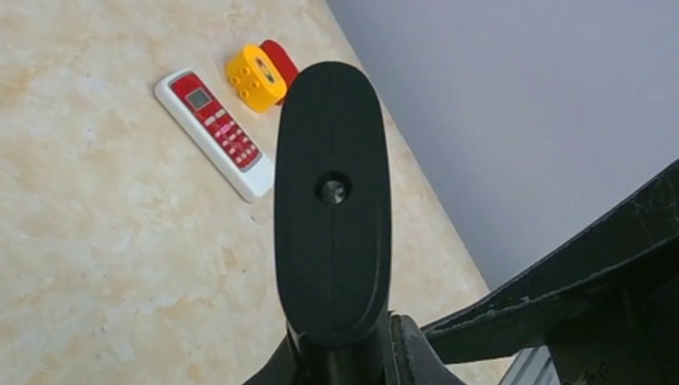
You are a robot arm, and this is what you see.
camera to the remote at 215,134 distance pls Somewhere near 561 mm.
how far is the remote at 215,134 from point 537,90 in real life About 477 mm, straight-line.
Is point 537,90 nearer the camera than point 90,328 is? no
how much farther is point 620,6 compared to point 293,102 Point 620,6 sits 685 mm further back.
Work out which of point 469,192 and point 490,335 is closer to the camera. Should be point 490,335.
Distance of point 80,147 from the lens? It's about 466 mm away.
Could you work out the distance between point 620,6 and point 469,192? Looks like 311 mm.
